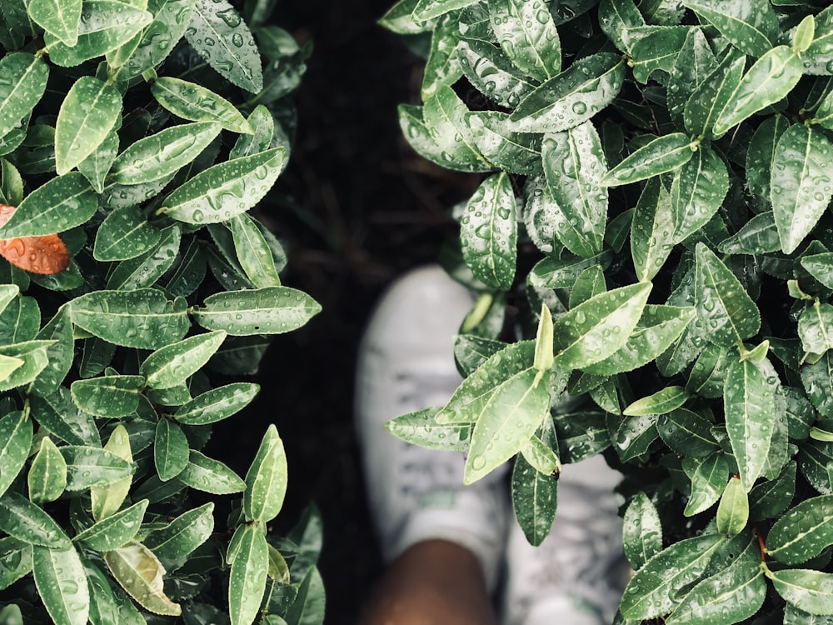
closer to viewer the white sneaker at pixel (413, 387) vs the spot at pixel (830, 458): spot at pixel (830, 458)
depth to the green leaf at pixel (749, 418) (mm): 449
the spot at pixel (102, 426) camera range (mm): 495
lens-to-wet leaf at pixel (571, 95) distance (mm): 461
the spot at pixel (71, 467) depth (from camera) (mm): 470
